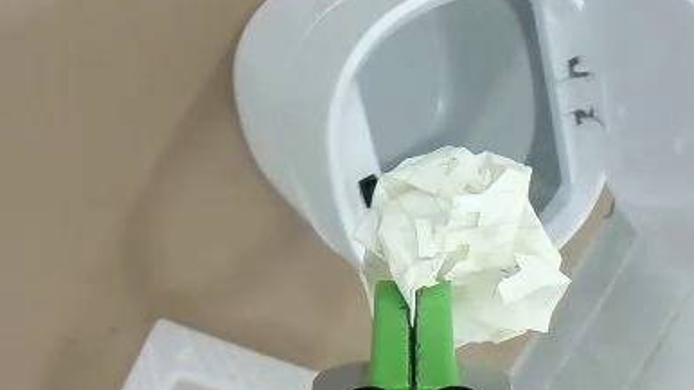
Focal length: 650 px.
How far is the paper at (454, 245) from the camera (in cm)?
14.7
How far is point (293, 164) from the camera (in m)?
0.251
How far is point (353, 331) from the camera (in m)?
0.407
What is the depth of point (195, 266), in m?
0.341
